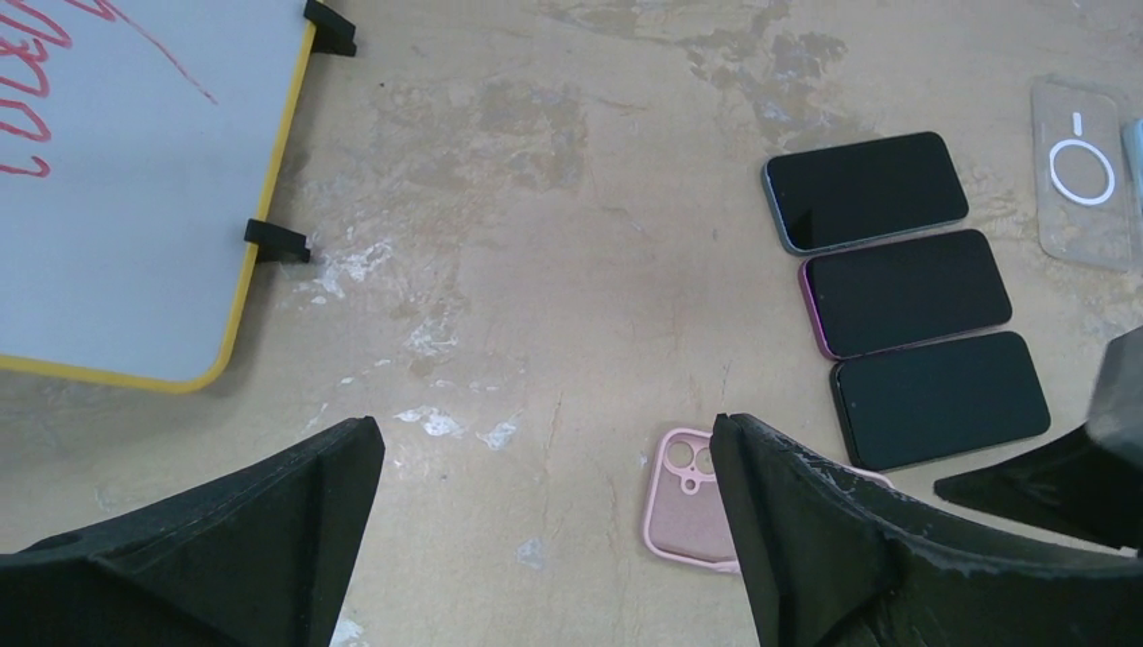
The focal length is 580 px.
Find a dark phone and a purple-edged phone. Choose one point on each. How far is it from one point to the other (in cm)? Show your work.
Dark phone: at (938, 401), depth ≈ 37.2 cm
Purple-edged phone: at (906, 293), depth ≈ 38.5 cm
Difference in the image plane ≈ 7.2 cm
Depth difference = 38.5 − 37.2 = 1.3 cm
Straight-line distance = √(difference in the image plane² + depth difference²) = √(7.2² + 1.3²) = 7.3 cm
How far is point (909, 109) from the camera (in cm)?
42.8
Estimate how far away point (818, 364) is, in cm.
37.5
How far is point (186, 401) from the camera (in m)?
0.327
